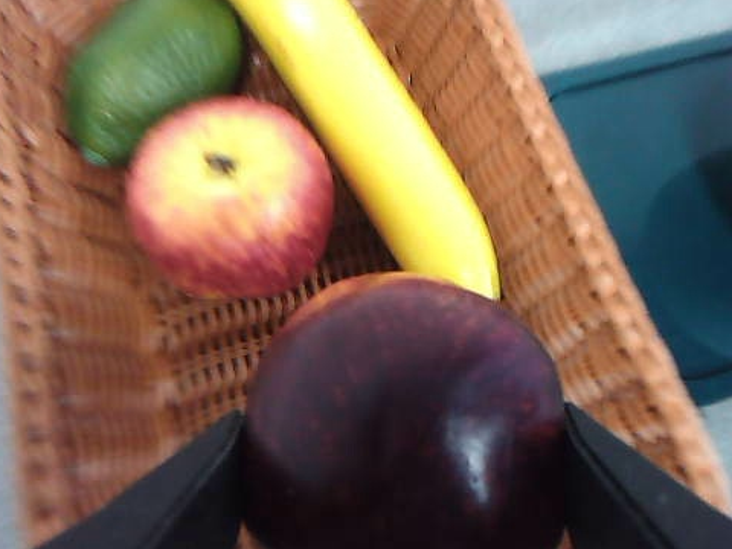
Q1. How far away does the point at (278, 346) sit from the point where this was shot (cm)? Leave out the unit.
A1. 11.8

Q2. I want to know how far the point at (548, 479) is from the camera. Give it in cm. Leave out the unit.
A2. 10.7

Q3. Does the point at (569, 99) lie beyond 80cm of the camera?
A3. no

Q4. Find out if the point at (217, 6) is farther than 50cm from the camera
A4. no

